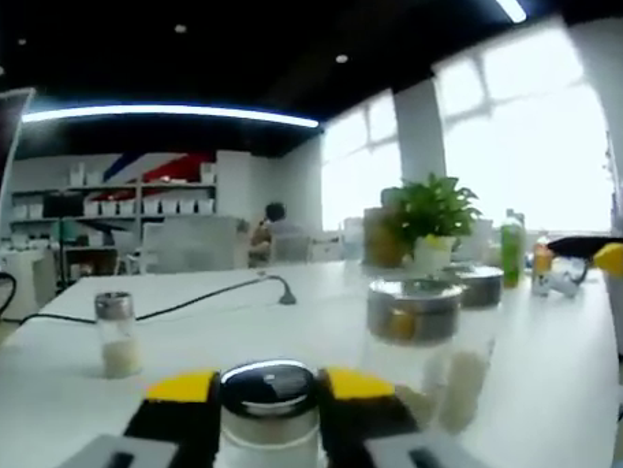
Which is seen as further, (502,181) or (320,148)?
(320,148)

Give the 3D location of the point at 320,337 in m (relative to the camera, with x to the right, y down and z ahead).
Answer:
(0.016, 0.150, 0.400)

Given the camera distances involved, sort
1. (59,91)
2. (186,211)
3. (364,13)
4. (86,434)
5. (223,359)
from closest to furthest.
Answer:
(86,434) → (223,359) → (364,13) → (59,91) → (186,211)

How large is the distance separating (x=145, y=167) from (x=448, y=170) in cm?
486.3

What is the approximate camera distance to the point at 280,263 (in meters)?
2.700

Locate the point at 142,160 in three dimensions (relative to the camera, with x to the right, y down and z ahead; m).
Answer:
(-3.075, -1.403, 4.499)

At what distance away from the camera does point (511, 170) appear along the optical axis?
2.038m

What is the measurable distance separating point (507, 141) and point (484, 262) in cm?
167.7

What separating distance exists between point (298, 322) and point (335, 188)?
4.105 metres

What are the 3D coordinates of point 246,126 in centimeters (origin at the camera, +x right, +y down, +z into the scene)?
(-116.5, -201.9, 498.0)

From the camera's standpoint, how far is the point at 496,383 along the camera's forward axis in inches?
8.65

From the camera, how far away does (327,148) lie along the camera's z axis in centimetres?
463.8

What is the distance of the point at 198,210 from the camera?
4846 mm

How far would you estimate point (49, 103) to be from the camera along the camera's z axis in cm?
238.8

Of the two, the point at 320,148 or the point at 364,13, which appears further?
the point at 320,148

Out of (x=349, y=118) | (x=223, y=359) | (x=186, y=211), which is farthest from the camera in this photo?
(x=186, y=211)

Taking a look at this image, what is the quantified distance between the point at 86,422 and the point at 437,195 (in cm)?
111.0

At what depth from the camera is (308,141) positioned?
5132 mm

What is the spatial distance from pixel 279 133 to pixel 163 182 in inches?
95.89

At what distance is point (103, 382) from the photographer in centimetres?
20.9

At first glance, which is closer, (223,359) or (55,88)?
(223,359)

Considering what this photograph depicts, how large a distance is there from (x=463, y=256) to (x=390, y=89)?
2.826 meters

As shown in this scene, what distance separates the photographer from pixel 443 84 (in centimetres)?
257.1
